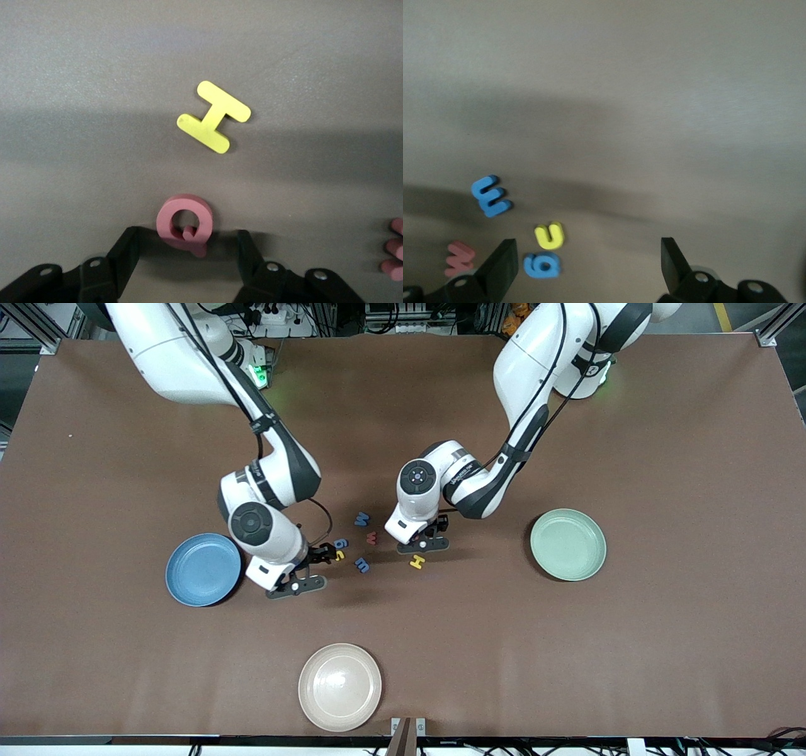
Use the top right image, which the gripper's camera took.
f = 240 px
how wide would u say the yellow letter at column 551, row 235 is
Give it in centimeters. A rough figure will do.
3
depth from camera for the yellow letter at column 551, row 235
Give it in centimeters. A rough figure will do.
24
